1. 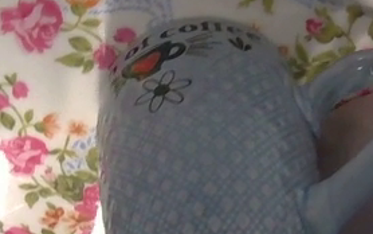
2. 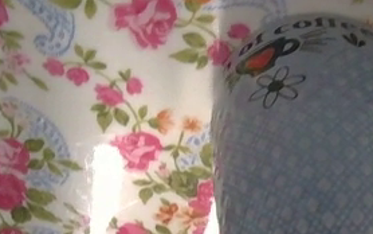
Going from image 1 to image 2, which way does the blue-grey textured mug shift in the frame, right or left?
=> Right.
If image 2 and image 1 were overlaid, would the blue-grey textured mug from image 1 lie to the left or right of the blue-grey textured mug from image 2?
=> Left.
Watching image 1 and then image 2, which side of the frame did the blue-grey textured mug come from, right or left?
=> Left.
